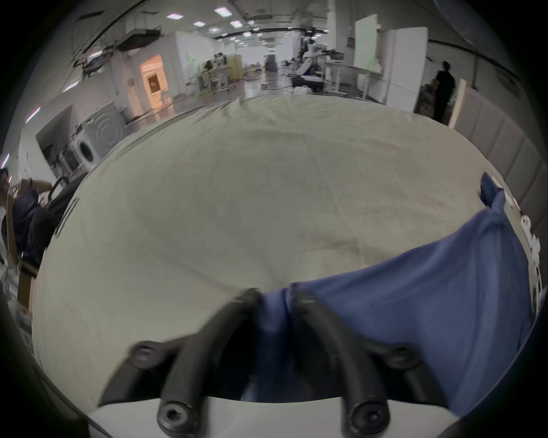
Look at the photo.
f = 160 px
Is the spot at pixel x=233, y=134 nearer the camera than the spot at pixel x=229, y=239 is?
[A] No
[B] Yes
A
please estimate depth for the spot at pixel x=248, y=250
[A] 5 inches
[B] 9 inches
A
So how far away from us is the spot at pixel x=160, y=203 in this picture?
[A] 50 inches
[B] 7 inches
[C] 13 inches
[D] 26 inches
B
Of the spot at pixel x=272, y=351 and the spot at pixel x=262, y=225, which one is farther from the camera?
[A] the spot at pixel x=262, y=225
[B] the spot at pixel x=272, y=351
A
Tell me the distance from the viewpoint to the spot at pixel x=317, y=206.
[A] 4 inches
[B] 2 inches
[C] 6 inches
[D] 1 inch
C
